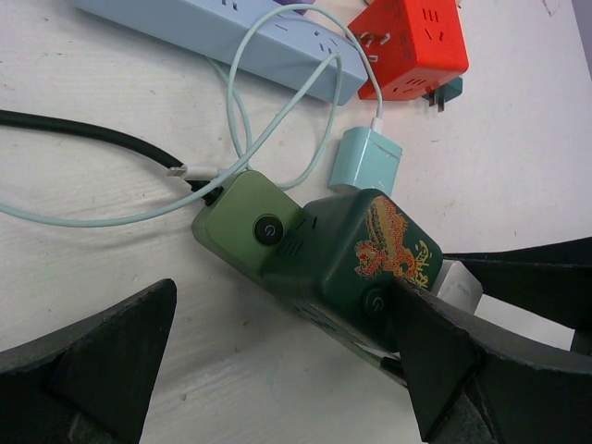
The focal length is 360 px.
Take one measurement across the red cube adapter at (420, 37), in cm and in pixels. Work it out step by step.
Real span ≈ 7.2 cm
Endpoints: (371, 61), (459, 18)
Span in the image = √((459 − 371)² + (61 − 18)²) = 98 px
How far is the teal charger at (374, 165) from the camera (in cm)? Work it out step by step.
Real span ≈ 4.2 cm
Endpoints: (337, 155), (396, 171)
Span in the image = √((396 − 337)² + (171 − 155)²) = 61 px
Distance from the camera = focal length × real span / span in the image = 360 × 4.2 / 61 = 24.8 cm
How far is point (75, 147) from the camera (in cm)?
17.7
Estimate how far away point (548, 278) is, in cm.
15.6
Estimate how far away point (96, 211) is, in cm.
17.8
